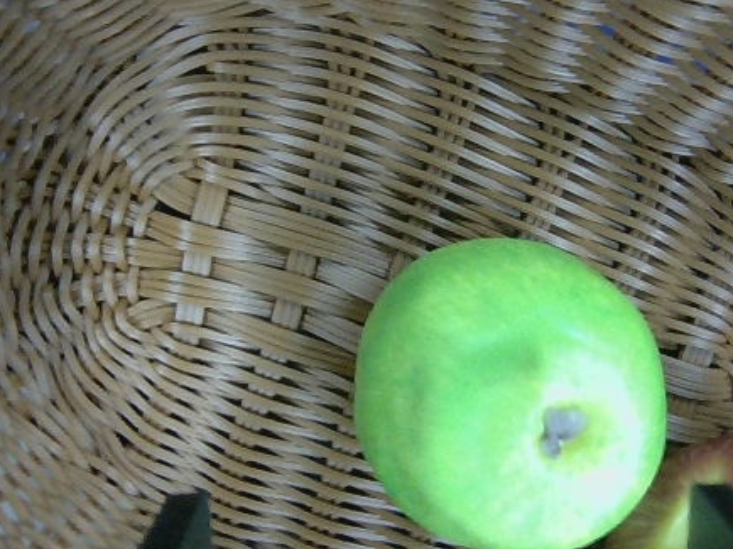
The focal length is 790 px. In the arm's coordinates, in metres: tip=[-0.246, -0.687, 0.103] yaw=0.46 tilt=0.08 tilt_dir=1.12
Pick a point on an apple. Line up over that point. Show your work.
Apple: at (509, 384)
Going straight down, the gripper lands at: (430, 461)
Error right in the image: about 0.018 m
Error up in the image: about 0.019 m
Image right, in the arm's axes = (cos(yaw), sin(yaw)) = (cos(0.46), sin(0.46)) = (0.896, 0.444)
Image up, in the arm's axes = (-sin(yaw), cos(yaw)) = (-0.444, 0.896)
Move = error right * image right + error up * image up = 0.018 * (0.896, 0.444) + 0.019 * (-0.444, 0.896) = (0.008, 0.025) m
Target = tip + move = (-0.246, -0.687) + (0.008, 0.025) = (-0.238, -0.662) m
Length of the move = sqrt(0.008^2 + 0.025^2) = 0.026 m
Lined up already (within 0.02 m)? 0.026 >= 0.02, so no
